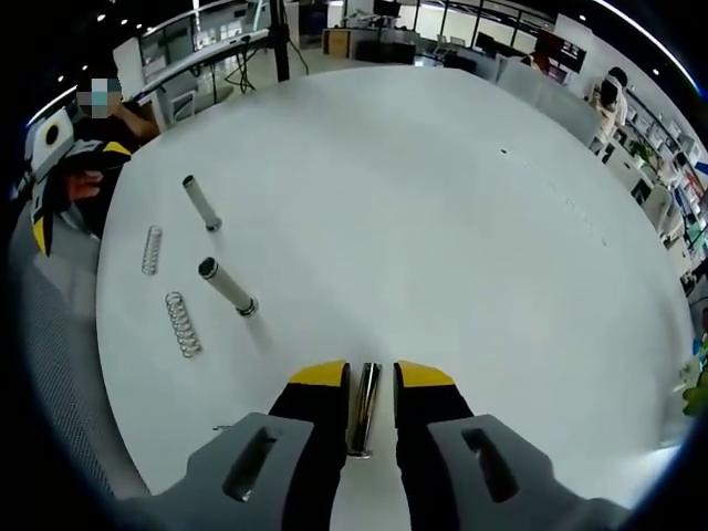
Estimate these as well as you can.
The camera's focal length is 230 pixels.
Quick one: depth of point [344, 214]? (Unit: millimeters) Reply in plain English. 195 mm or so.
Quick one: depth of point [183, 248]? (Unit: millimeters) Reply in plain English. 170 mm or so.
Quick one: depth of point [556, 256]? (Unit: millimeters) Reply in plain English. 187 mm or so.
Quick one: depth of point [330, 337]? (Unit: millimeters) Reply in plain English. 141 mm or so.
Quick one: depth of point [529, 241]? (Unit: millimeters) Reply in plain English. 193 mm or so.
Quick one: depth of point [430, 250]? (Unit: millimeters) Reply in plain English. 180 mm or so.
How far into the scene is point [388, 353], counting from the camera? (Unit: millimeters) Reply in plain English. Around 138 mm.
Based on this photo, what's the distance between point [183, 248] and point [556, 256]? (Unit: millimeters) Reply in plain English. They're about 373 mm apart.
